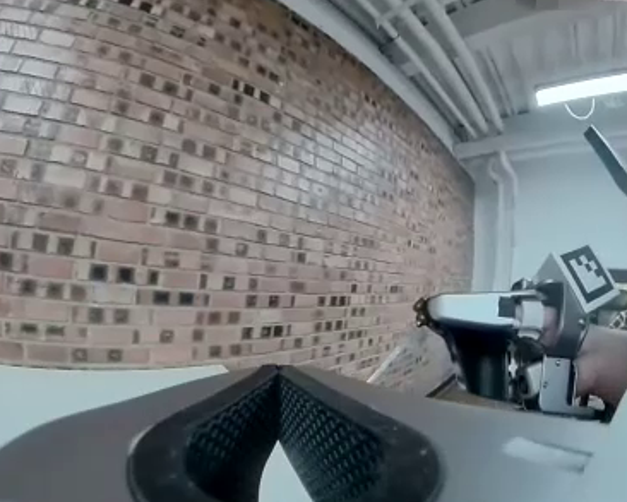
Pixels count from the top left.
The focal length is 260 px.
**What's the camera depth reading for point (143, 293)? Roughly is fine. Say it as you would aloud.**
Six hundred forty-three millimetres.

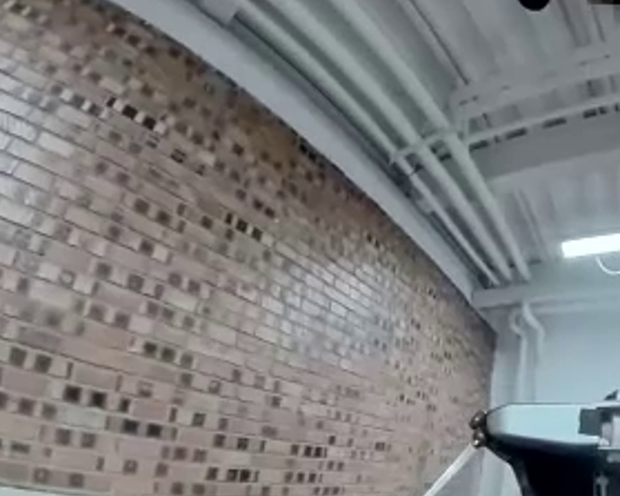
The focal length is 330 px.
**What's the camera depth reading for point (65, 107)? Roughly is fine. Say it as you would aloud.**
Nine hundred fifty-six millimetres.

